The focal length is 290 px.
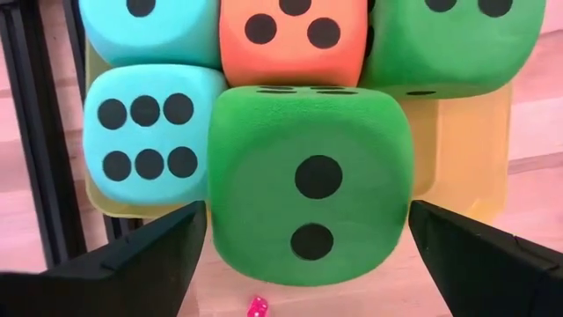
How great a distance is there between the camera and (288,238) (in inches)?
4.07

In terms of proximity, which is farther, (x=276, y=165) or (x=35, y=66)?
(x=35, y=66)

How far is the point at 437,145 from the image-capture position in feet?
0.749

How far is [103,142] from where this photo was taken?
14.0 centimetres

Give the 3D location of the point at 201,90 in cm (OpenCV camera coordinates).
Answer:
(-3.9, -3.4, 13.6)

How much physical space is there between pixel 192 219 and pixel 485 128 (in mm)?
237

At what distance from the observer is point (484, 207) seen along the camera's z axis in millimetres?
229

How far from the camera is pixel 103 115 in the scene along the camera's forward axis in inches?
5.48

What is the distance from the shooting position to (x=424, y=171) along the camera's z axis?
0.755ft

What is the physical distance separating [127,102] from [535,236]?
1.008 feet

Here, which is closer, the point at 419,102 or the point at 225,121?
the point at 225,121

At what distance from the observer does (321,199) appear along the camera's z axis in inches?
3.97

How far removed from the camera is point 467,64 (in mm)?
135

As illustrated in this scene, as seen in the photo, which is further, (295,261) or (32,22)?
(32,22)

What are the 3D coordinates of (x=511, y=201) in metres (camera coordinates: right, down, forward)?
(0.184, 0.033, 0.228)

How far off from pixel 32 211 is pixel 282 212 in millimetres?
250

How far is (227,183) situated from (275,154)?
0.064 ft

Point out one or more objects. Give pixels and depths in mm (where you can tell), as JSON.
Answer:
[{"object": "orange-red die", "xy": [290, 40]}, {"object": "green die", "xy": [308, 180], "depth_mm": 99}]
